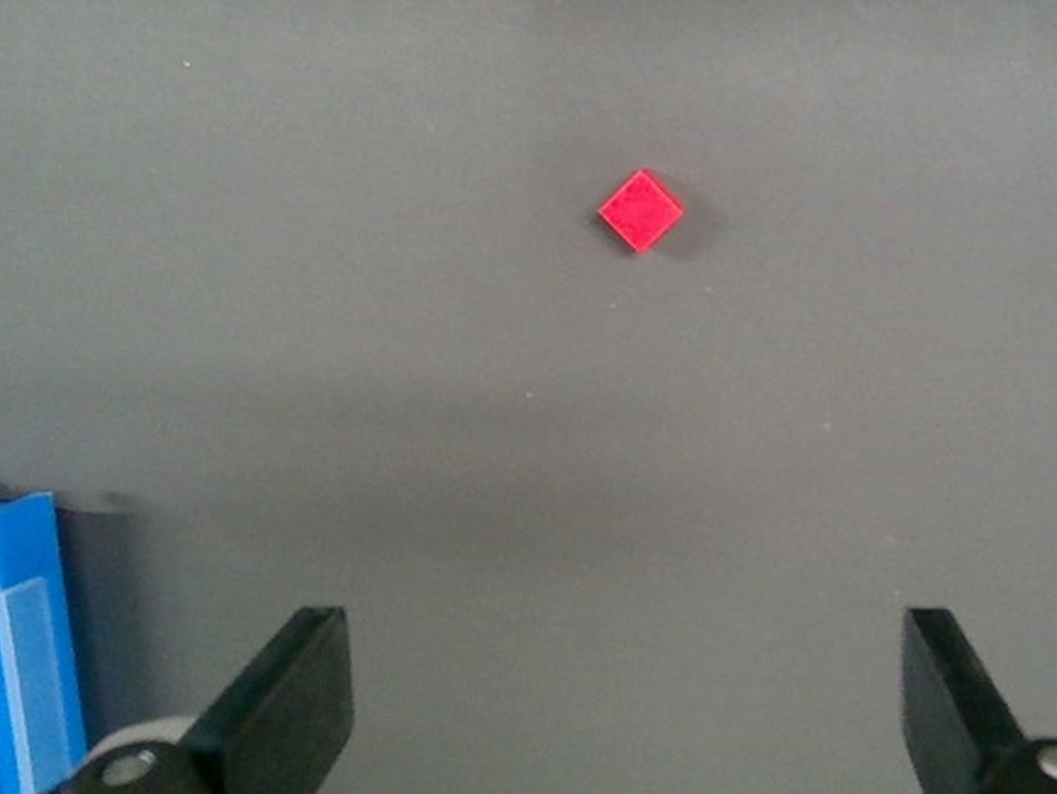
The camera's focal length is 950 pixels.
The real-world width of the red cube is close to 0.043 m.
